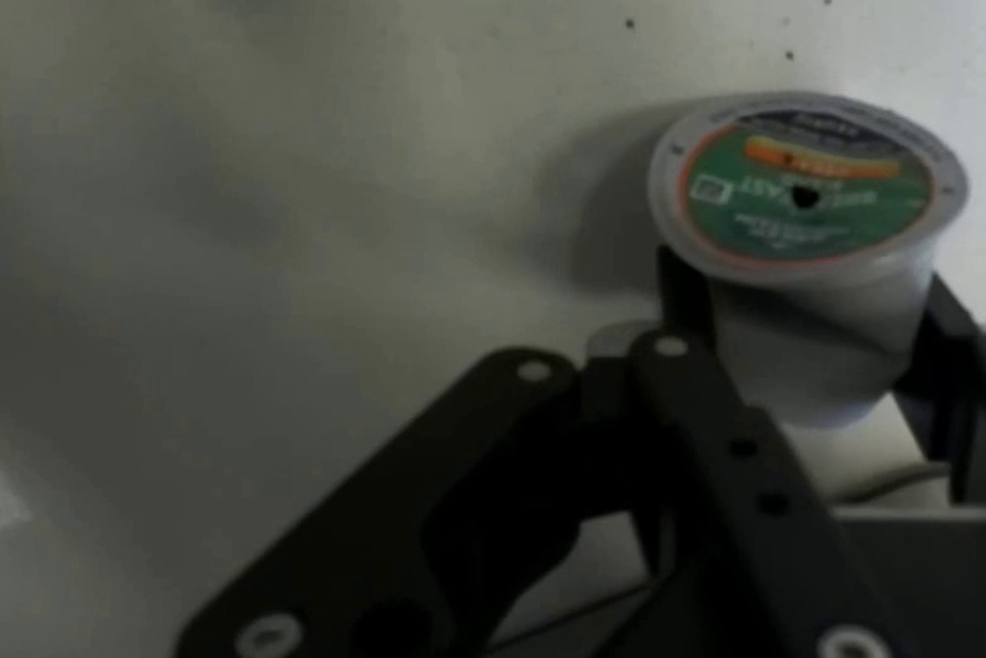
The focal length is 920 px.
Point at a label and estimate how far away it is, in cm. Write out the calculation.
Location: (804, 186)
Endpoints: (680, 185), (932, 185)
Span in the image = 932 − 680 = 252 px
Actual span ≈ 4.0 cm
Distance = focal length × actual span / span in the image = 920 × 4.0 / 252 = 14.6 cm
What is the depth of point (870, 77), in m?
0.168
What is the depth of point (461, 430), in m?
0.107
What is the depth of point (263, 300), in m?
0.179
